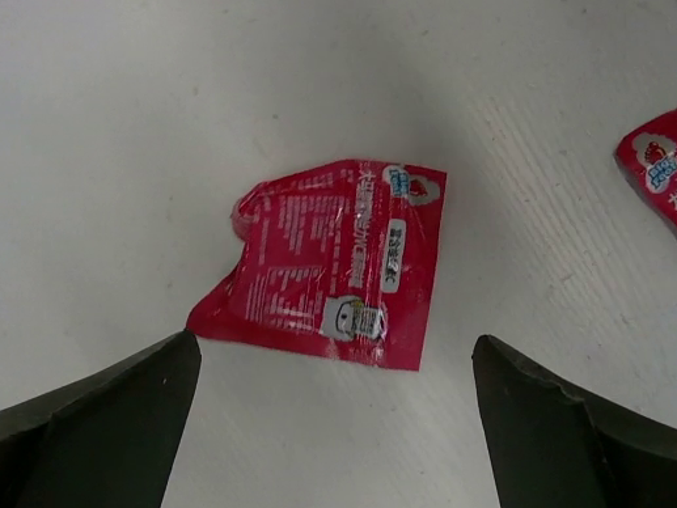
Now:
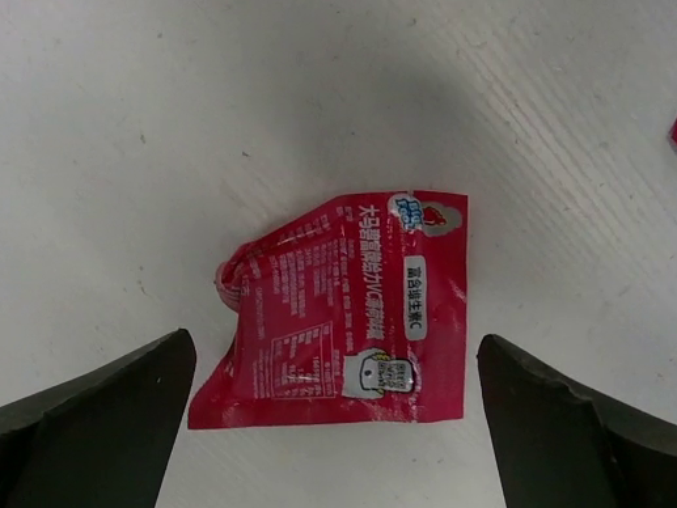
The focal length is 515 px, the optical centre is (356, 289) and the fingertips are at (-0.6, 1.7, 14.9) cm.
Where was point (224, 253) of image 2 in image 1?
[244, 191]
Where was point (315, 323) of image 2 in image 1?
[307, 263]
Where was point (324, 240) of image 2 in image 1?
[326, 193]
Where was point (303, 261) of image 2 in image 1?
[306, 206]
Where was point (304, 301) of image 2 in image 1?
[301, 241]
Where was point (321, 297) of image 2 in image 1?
[316, 242]
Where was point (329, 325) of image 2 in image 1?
[318, 269]
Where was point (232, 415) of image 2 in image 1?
[224, 330]
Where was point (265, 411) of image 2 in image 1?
[252, 333]
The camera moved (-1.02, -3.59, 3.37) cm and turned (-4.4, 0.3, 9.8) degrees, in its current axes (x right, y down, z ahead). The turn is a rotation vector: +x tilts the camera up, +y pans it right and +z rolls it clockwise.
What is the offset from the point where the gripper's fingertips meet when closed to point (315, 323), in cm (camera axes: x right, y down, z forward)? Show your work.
In image 1: (307, 263)
Lens distortion: small
With the camera's turn undone = (307, 263) rotated by (4.4, -0.3, -9.8) degrees = (297, 232)
Disparity in y = 232 - 323 = -91 px
Pixels from centre = 232 - 289 = -57 px
Depth = (focal length * move down - pixels from centre * move ahead) / disparity = (515 * (-3.59) - (-57) * 3.37) / (-91) = (-1848.85 - (-192.09)) / (-91) = -1656.76 / (-91) = 18.2 cm
Right of the camera = (x - centre x) * depth / focal length = (315 - 356) * 18.2 / 515 = -1.4 cm
Down from the camera = (y - centre y) * depth / focal length = (323 - 289) * 18.2 / 515 = 1.2 cm
From the fingertips = (right, down, depth) - fingertips = (-1.4, 1.2, 18.2) - (-0.6, 1.7, 14.9) = (-0.8, -0.5, 3.3) cm
Between the fingers? no
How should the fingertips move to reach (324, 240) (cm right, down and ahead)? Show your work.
In image 1: (326, 193)
Lens distortion: small
With the camera's turn undone = (326, 193) rotated by (4.4, -0.3, -9.8) degrees = (303, 158)
Disparity in y = 158 - 240 = -82 px
Pixels from centre = 158 - 289 = -131 px
Depth = (focal length * move down - pixels from centre * move ahead) / disparity = (515 * (-3.59) - (-131) * 3.37) / (-82) = (-1848.85 - (-441.47)) / (-82) = -1407.38 / (-82) = 17.2 cm
Right of the camera = (x - centre x) * depth / focal length = (324 - 356) * 17.2 / 515 = -1.1 cm
Down from the camera = (y - centre y) * depth / focal length = (240 - 289) * 17.2 / 515 = -1.6 cm
From the fingertips = (right, down, depth) - fingertips = (-1.1, -1.6, 17.2) - (-0.6, 1.7, 14.9) = (-0.5, -3.3, 2.3) cm
Between the fingers? no
